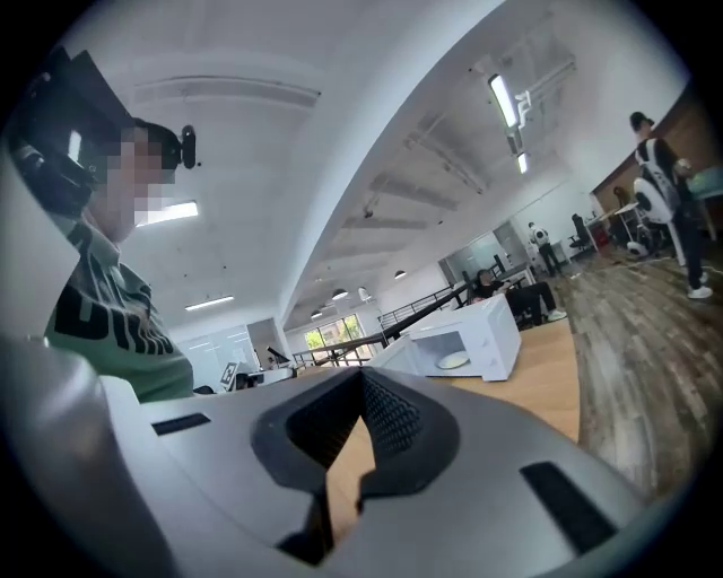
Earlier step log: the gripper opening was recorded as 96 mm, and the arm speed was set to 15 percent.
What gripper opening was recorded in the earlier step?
96 mm
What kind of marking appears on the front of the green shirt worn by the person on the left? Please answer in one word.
Lettering
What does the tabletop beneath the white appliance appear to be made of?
Light-coloured wood
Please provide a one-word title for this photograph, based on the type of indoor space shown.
Workspace
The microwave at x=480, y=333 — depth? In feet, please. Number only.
1.6
